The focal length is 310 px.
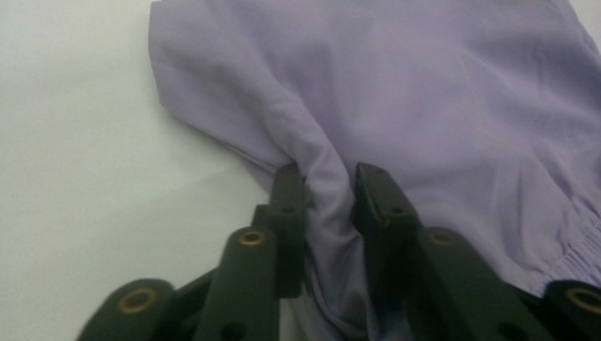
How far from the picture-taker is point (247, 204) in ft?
0.307

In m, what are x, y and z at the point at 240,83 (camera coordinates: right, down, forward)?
(-0.018, -0.026, 0.093)

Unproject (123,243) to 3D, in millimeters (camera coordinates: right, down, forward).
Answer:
(-56, 23, 98)

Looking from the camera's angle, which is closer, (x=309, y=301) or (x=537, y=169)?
(x=309, y=301)

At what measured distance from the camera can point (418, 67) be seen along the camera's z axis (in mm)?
118

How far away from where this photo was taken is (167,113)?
10.4cm

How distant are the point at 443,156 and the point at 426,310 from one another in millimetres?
54

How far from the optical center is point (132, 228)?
0.100 metres

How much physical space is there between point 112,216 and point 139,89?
50mm

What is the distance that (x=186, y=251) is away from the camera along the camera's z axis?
10.0cm

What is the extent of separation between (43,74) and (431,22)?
16.0 centimetres

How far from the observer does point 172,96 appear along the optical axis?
0.094 m

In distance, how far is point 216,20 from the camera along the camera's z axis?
0.357ft

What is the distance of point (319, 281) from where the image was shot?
8.3cm

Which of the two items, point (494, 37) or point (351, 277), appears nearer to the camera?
point (351, 277)

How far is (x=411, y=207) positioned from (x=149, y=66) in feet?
0.372

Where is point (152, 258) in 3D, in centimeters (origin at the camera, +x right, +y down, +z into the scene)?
(-4.7, 2.8, 9.7)

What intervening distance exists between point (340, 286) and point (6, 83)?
13.6cm

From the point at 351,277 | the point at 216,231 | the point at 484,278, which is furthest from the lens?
the point at 216,231

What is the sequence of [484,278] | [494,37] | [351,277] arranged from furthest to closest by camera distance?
[494,37] → [351,277] → [484,278]

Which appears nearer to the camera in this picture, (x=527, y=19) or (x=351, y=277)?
(x=351, y=277)

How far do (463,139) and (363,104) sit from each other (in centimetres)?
3.6

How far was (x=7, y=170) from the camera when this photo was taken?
0.100 metres
